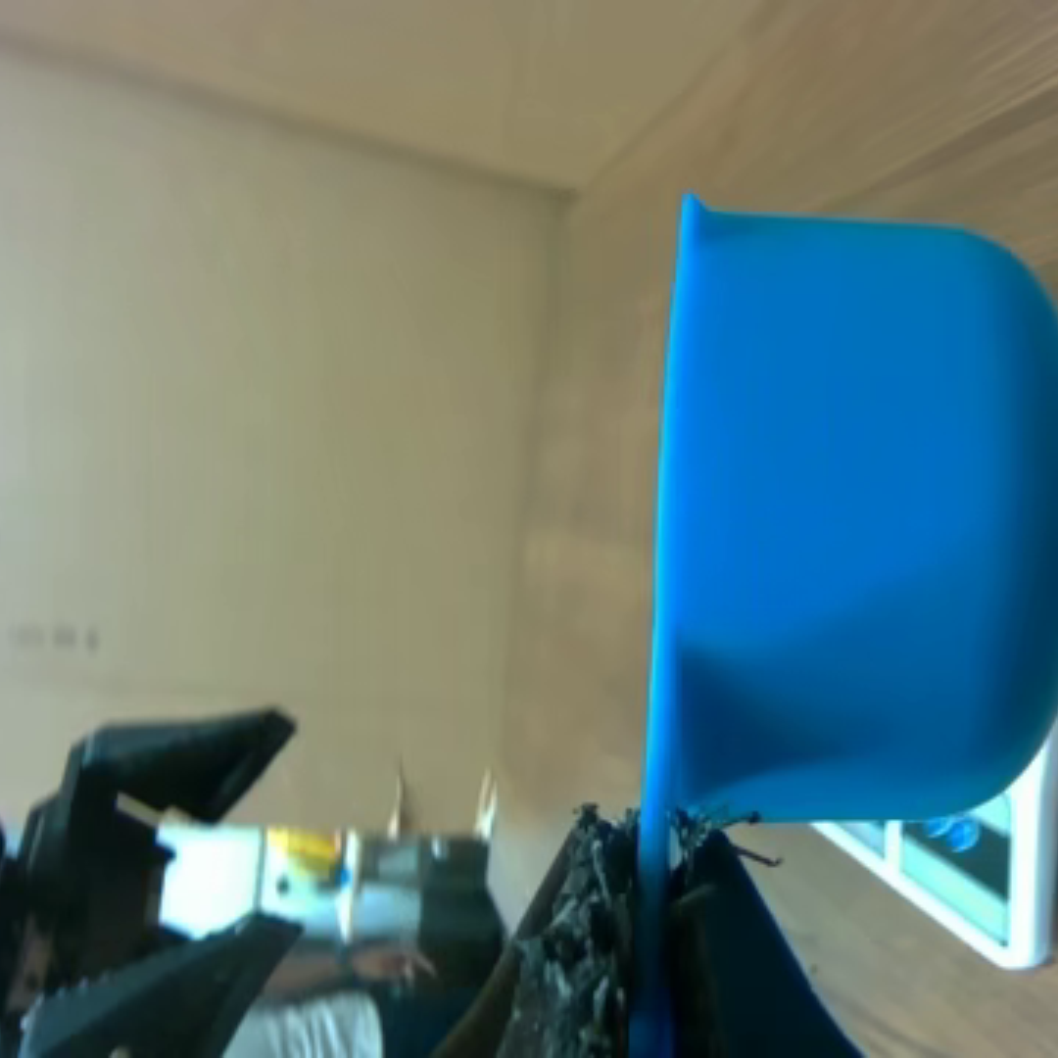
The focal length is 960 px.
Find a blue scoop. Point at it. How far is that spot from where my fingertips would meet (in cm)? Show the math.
Where the fingertips would meet: at (672, 875), depth: about 9.5 cm
Blue scoop: at (874, 486), depth: about 10.1 cm
Ahead = object depth - fingertip depth = 10.1 - 9.5 = 0.6 cm
Right of the fingertips: about 2.1 cm
Down from the fingertips: about -3.9 cm
Straight-line distance = sqrt(ahead^2 + right^2 + down^2) = sqrt(0.6^2 + 2.1^2 + (-3.9)^2) = 4.5 cm
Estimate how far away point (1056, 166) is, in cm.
36.0
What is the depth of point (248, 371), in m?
1.015
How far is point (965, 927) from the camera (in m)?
0.338
